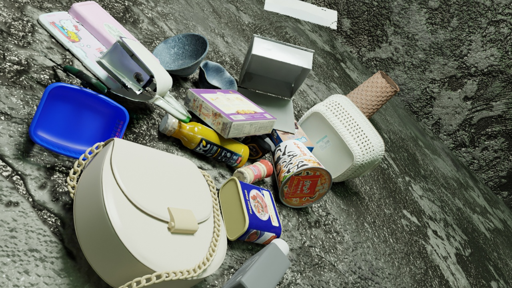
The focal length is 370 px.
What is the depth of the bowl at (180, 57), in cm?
85.7
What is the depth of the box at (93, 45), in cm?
73.4
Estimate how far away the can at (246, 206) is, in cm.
68.1
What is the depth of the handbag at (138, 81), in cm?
64.5
